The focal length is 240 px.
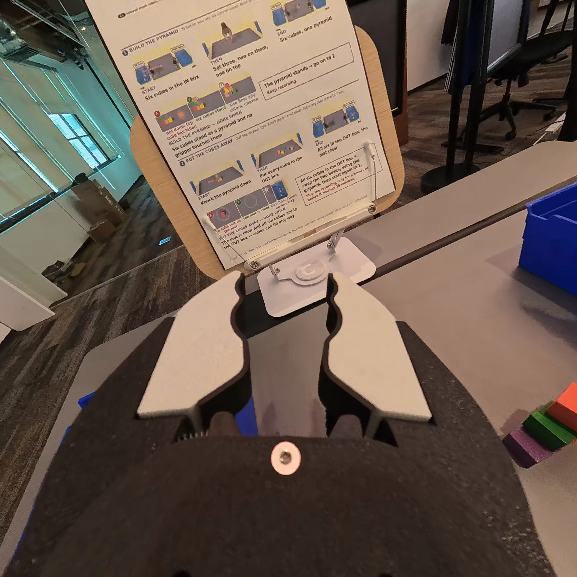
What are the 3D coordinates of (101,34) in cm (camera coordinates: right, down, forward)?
(-21.4, -29.0, 27.7)

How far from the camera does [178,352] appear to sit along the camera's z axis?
0.08 m

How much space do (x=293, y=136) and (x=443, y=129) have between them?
3288 millimetres

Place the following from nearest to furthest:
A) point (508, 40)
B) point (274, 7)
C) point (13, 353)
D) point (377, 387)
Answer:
point (377, 387) < point (274, 7) < point (508, 40) < point (13, 353)

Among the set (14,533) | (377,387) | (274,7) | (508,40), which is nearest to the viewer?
(377,387)

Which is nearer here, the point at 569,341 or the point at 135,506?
the point at 135,506

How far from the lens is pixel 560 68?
110.63 inches

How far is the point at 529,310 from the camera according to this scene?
0.32 m

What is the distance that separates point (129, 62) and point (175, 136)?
0.288ft

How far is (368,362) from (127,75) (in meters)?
0.40

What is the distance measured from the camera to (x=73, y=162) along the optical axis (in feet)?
16.00

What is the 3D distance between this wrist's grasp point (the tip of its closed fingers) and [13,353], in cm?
336.0

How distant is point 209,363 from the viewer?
0.243ft

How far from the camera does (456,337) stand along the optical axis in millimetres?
325

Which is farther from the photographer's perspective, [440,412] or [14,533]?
[14,533]

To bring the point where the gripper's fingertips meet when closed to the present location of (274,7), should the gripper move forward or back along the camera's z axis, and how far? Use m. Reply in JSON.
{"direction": "forward", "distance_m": 0.147}

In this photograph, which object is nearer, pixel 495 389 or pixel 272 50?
pixel 495 389

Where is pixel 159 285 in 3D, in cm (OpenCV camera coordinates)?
(-120.5, -2.4, 225.5)

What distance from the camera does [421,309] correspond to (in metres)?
0.37

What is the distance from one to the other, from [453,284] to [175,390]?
0.43m

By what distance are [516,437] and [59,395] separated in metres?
2.29

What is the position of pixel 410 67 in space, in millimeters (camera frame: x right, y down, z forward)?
(1991, -3588, 3935)

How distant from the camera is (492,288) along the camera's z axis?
14.18 inches

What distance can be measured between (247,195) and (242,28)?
7.43 inches

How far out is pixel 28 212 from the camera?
336.0 cm

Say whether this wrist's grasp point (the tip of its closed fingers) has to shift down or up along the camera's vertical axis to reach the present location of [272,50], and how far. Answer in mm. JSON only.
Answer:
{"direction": "up", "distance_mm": 284}

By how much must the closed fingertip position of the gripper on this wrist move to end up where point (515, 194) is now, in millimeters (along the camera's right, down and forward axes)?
(459, -181, 343)
